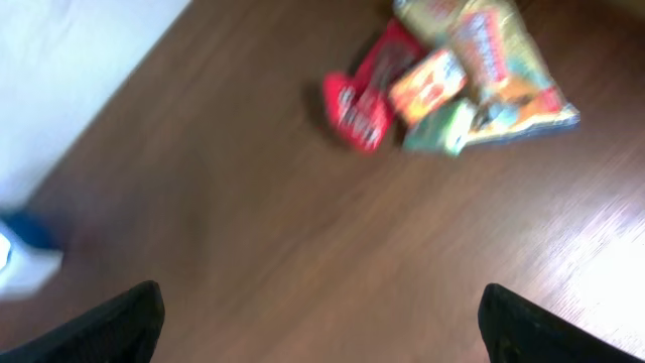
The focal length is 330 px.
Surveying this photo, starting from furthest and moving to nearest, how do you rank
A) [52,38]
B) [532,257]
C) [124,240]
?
[124,240], [52,38], [532,257]

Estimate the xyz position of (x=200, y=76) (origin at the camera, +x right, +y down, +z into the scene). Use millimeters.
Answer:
(-192, -167, 523)

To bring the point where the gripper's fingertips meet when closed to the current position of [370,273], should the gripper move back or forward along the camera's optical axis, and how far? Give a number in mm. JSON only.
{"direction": "forward", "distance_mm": 327}

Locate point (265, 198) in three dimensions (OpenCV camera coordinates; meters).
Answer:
(-0.077, 0.026, 0.470)

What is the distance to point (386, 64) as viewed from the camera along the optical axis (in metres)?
0.438

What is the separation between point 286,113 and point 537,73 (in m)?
0.326

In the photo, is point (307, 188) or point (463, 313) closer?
point (463, 313)

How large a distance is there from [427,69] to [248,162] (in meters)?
0.274

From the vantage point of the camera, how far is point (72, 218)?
0.548 metres

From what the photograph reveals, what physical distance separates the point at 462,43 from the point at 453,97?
2.52 inches

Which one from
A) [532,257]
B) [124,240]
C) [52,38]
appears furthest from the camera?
[124,240]

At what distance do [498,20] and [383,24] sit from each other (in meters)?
0.146

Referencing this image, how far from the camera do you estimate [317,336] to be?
1.402ft

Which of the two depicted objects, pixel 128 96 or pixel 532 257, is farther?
pixel 128 96

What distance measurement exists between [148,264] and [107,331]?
49.3 cm

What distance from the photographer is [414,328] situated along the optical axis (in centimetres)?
40.1

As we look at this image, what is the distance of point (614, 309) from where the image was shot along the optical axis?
355 millimetres

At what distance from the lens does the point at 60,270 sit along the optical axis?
539 mm

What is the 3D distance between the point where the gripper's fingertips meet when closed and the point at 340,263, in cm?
34.7

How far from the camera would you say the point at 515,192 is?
39.3 centimetres

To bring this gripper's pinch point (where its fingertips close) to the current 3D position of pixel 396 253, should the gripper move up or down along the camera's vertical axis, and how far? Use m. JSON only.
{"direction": "down", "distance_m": 0.059}

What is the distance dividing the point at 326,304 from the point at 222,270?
0.519 ft

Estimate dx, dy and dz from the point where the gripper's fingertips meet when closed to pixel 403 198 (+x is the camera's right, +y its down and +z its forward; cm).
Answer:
(10.9, -1.2, 32.9)

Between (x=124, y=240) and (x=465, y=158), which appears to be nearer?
(x=465, y=158)

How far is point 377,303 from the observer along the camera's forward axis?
16.34 inches

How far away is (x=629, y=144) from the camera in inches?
14.59

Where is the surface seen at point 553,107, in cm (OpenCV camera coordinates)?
(27.6, -8.6, 38.2)
